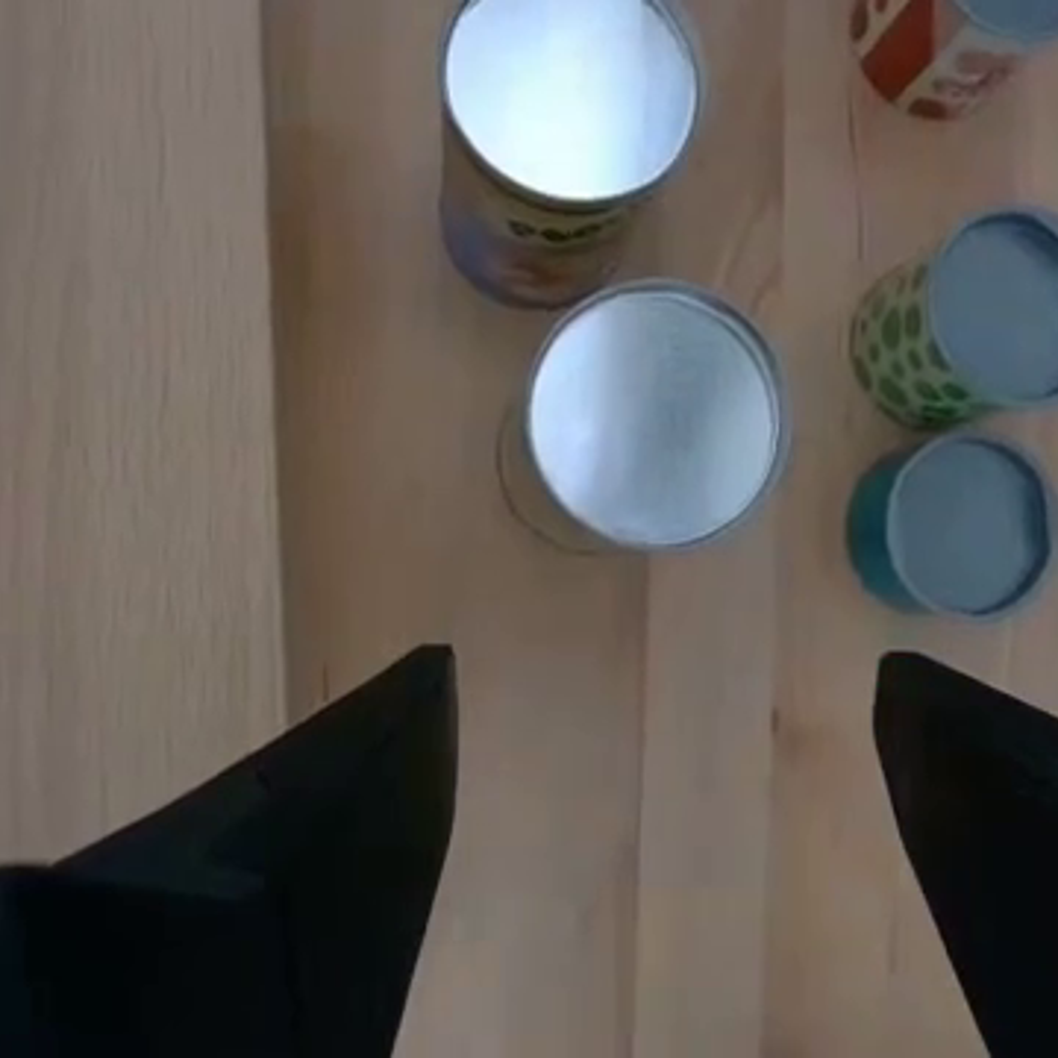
What displacement of the small grey-topped metal can seen at (642, 445), in camera-frame left/right, up/down and forward/back, would make it coincide with the green-dotted can seen at (983, 321)?
A) left 110 mm, up 45 mm and forward 62 mm
B) right 110 mm, down 45 mm and forward 62 mm
C) right 110 mm, up 45 mm and forward 62 mm
D) left 110 mm, down 45 mm and forward 62 mm
Answer:
C
is the small grey-topped metal can seen at (642, 445) more than 45 mm across
A) Yes
B) No
Answer:
A
